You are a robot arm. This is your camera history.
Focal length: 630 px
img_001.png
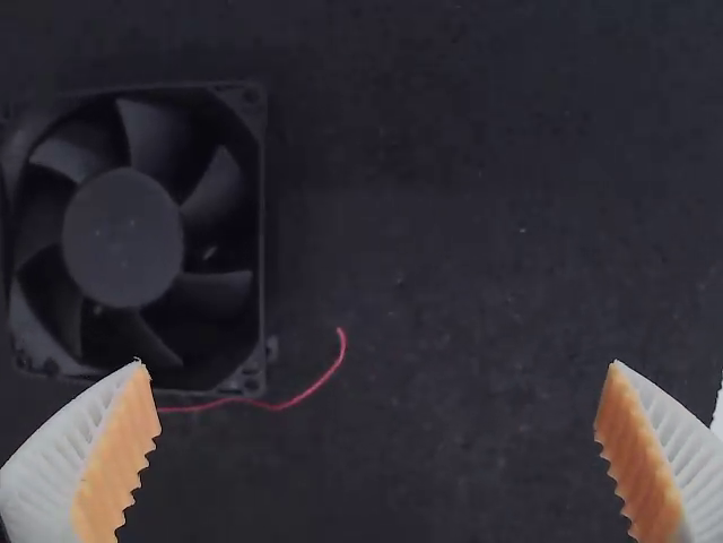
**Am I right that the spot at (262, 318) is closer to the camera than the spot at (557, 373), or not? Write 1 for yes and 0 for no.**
1

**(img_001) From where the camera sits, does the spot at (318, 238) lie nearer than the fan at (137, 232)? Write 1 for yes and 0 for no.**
0

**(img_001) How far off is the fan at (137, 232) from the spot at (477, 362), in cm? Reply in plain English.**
Roughly 12.1 centimeters.

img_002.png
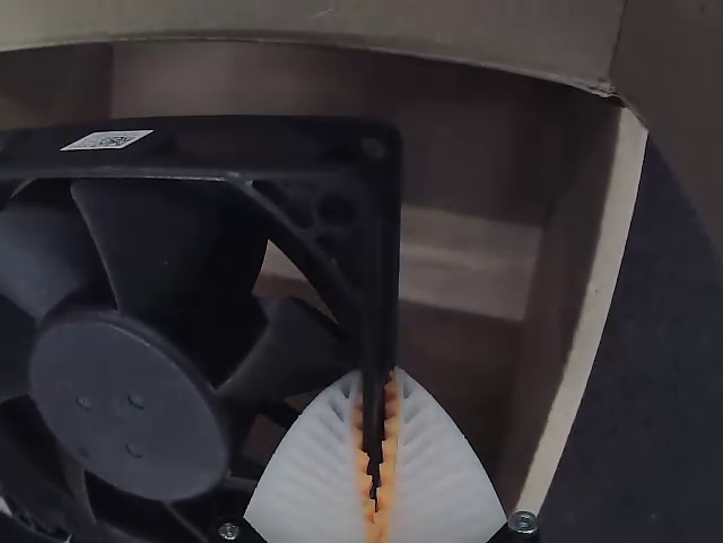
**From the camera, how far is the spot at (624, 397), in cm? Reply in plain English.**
Roughly 21.0 centimeters.

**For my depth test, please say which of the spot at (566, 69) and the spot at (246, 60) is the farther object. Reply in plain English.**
The spot at (246, 60) is further away.

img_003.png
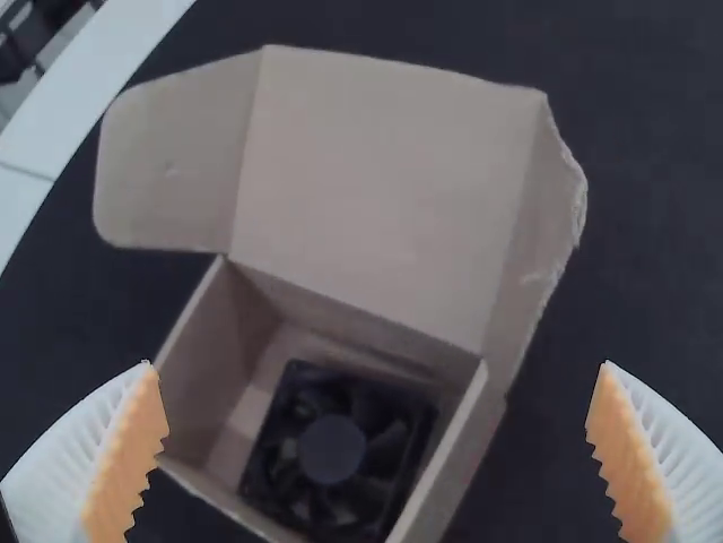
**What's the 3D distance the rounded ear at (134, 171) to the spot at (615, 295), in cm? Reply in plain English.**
~29.8 centimeters

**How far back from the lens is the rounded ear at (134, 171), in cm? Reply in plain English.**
30.1 centimeters.

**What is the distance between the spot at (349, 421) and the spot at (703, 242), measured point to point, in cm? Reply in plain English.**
It comes to 26.5 centimeters.

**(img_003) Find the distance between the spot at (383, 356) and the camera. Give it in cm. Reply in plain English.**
The depth is 39.2 centimeters.

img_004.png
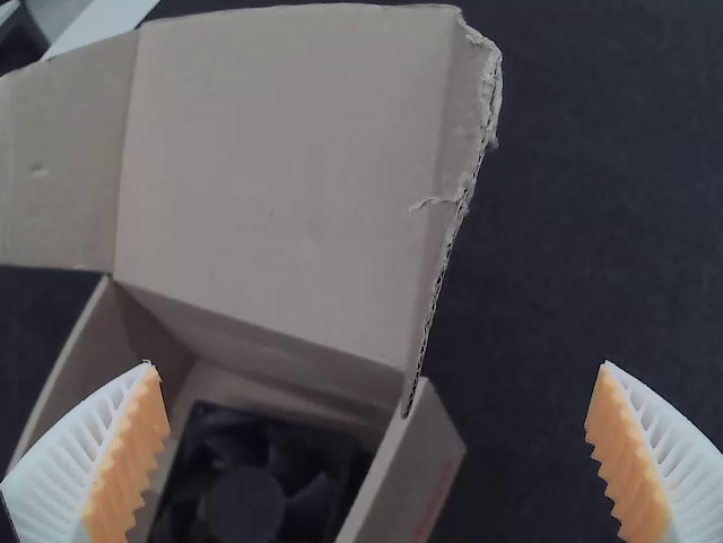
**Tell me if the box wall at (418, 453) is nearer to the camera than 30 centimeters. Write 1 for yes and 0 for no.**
1

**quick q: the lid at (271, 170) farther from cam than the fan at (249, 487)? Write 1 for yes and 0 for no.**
0

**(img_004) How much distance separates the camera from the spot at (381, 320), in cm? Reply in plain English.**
The spot at (381, 320) sits about 22.2 centimeters away.

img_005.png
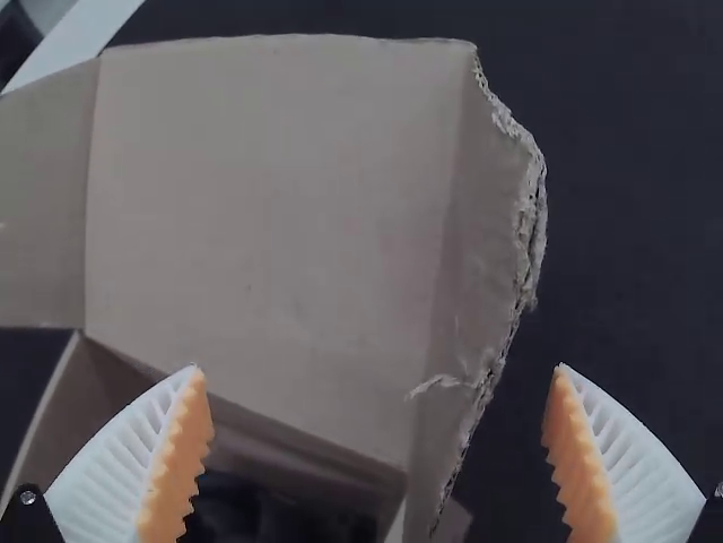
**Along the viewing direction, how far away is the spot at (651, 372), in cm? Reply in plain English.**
I'd say 26.1 centimeters.

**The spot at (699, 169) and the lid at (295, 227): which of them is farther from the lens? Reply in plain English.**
The spot at (699, 169) sits farther back.

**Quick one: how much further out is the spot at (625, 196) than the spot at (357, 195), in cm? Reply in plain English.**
That's about 13.3 centimeters.

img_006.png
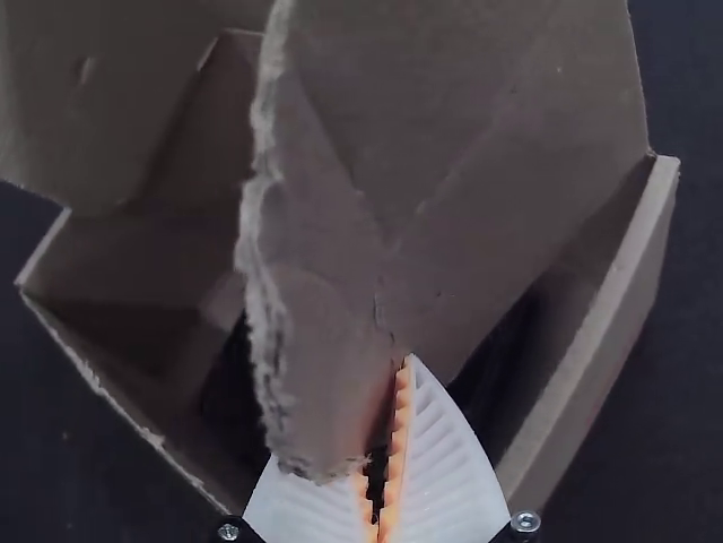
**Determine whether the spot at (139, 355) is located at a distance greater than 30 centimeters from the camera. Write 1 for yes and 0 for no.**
0

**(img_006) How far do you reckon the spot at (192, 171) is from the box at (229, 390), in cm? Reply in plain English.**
approx 9.1 centimeters

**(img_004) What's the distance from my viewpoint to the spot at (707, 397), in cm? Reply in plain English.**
Around 25.5 centimeters.

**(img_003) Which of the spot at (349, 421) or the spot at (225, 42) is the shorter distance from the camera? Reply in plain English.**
The nearer one is the spot at (349, 421).

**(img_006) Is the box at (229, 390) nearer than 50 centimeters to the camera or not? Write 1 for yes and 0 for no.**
1

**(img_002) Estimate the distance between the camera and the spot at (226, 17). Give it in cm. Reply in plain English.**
Depth: 10.1 centimeters.

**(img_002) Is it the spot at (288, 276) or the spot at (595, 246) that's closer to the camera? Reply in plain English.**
The spot at (595, 246) is nearer the lens.

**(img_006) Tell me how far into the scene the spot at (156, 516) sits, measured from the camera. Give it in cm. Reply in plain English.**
Looks like 23.0 centimeters.

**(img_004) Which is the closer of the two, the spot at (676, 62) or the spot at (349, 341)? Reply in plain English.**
That's the spot at (349, 341).

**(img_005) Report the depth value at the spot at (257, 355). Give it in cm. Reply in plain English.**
About 20.8 centimeters from the camera.

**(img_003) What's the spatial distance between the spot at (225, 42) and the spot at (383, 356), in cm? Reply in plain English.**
Close to 44.2 centimeters.

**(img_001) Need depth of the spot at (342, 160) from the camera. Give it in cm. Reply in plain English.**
The spot at (342, 160) sits about 19.8 centimeters away.

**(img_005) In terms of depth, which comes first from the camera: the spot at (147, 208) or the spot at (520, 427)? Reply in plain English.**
the spot at (147, 208)

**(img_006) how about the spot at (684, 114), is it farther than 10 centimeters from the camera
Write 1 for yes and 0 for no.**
1

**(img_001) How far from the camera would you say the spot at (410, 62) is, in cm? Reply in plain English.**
The camera is 19.1 centimeters from the spot at (410, 62).

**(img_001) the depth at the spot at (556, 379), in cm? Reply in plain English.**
It's roughly 21.5 centimeters from the lens.

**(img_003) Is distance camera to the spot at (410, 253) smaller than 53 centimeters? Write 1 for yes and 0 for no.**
1

